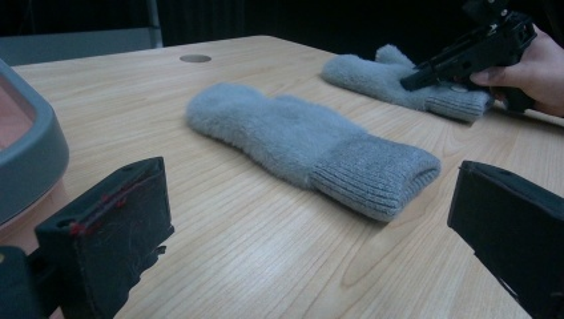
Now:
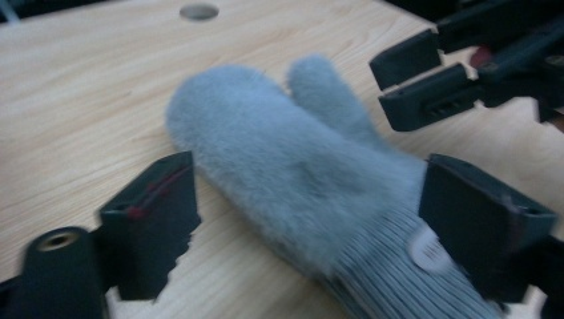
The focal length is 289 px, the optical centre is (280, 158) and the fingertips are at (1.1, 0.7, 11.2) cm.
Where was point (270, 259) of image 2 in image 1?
[274, 181]
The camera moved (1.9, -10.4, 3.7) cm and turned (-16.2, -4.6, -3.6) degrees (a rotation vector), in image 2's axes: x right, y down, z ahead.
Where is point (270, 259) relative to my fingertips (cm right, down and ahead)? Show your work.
Match in image 1: (274, 181)
Lens distortion: small
With the camera's turn undone = (274, 181) rotated by (16.2, 4.6, 3.6) degrees = (299, 99)
Disparity in y = 99 - 259 = -160 px
Pixels from centre = 99 - 158 = -59 px
Depth = (focal length * move down - pixels from centre * move ahead) / disparity = (289 * (-10.4) - (-59) * 3.7) / (-160) = (-3005.6 - (-218.3)) / (-160) = -2787.3 / (-160) = 17.4 cm
Right of the camera = (x - centre x) * depth / focal length = (270 - 280) * 17.4 / 289 = -0.6 cm
Down from the camera = (y - centre y) * depth / focal length = (259 - 158) * 17.4 / 289 = 6.1 cm
From the fingertips = (right, down, depth) - fingertips = (-0.6, 6.1, 17.4) - (1.1, 0.7, 11.2) = (-1.7, 5.4, 6.2) cm
Is that point where the fingertips would close? no
